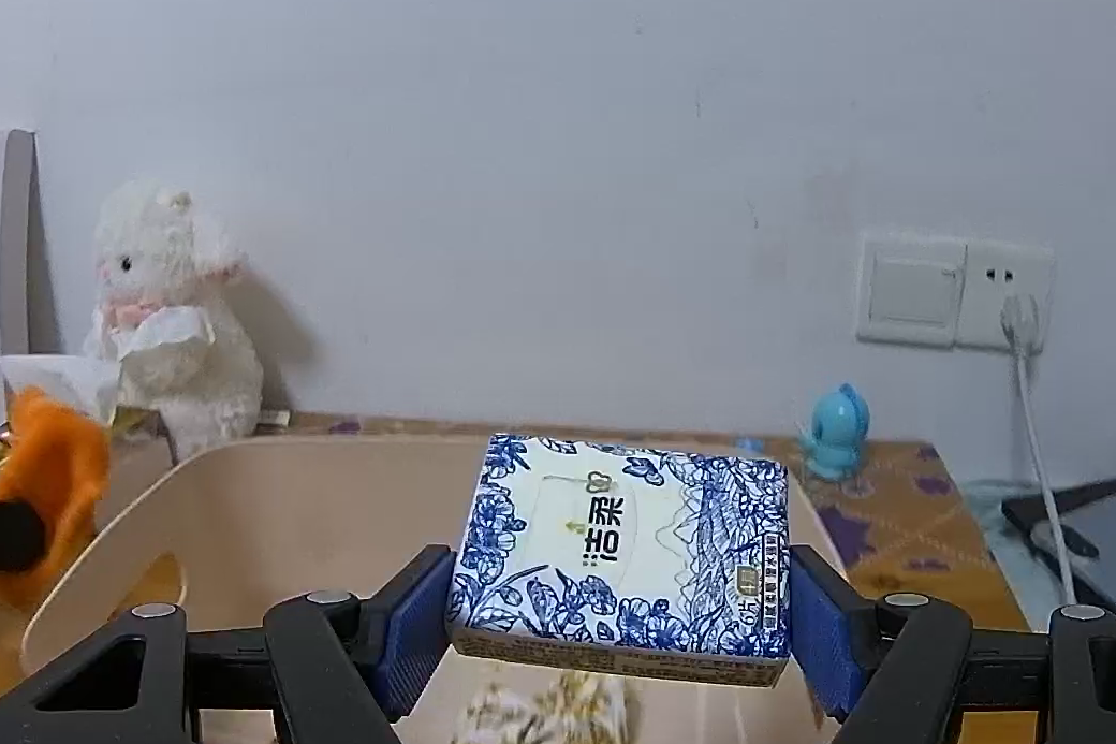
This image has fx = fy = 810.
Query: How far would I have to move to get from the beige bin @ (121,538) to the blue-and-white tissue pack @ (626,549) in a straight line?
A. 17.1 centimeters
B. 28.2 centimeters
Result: B. 28.2 centimeters
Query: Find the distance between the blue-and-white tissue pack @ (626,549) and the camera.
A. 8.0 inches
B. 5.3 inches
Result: B. 5.3 inches
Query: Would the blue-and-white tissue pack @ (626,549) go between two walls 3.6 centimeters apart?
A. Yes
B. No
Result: B. No
